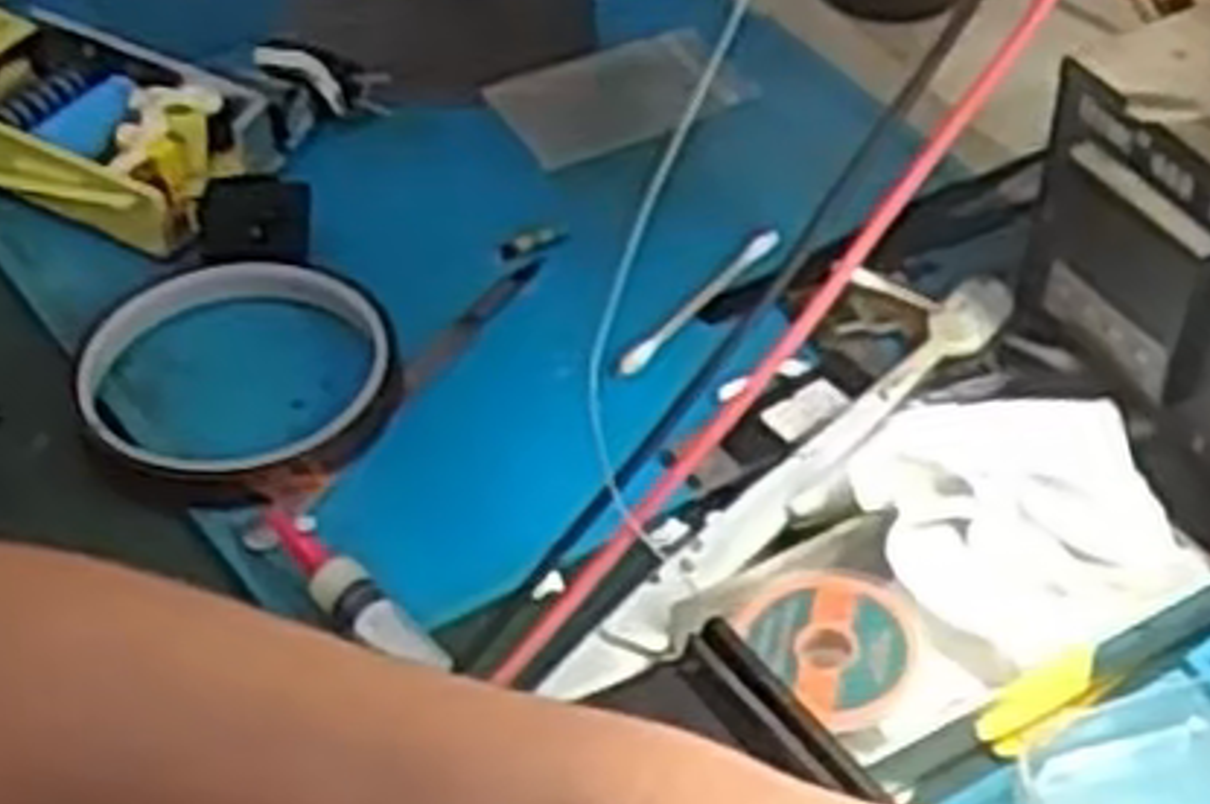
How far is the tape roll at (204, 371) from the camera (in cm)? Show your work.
Opposite edges: (71, 382), (401, 382)
Actual size ≈ 8.8 cm
Apparent size = 401 - 71 = 330 px
Focal length ≈ 2010 px
Distance = focal length * actual size / apparent size = 2010 * 8.8 / 330 = 53.6 cm
